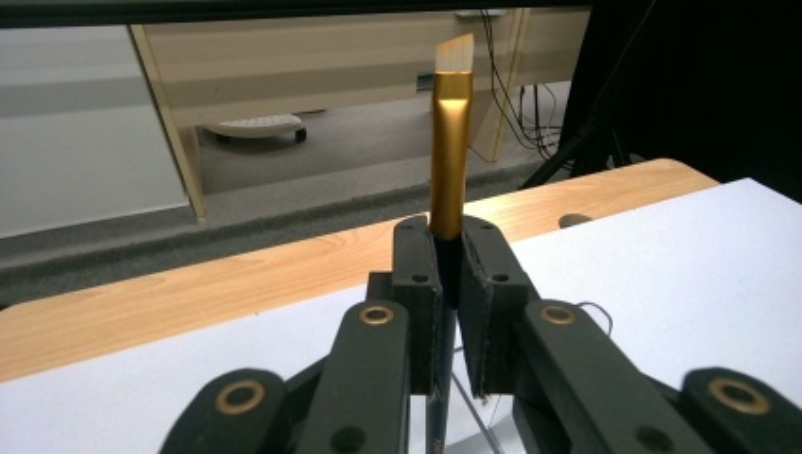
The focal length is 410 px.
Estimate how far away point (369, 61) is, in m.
1.29
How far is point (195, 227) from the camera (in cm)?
130.8
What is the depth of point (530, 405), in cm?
7.3
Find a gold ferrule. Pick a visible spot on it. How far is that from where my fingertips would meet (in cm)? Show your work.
Where the fingertips would meet: at (436, 254), depth ≈ 11.4 cm
Gold ferrule: at (453, 95), depth ≈ 8.9 cm
Ahead = object depth − fingertip depth = 8.9 − 11.4 = -2.5 cm
Right of the fingertips ≈ 0.2 cm
Down from the fingertips ≈ -3.6 cm
Straight-line distance = √(ahead² + right² + down²) = √((-2.5)² + 0.2² + (-3.6)²) = 4.4 cm
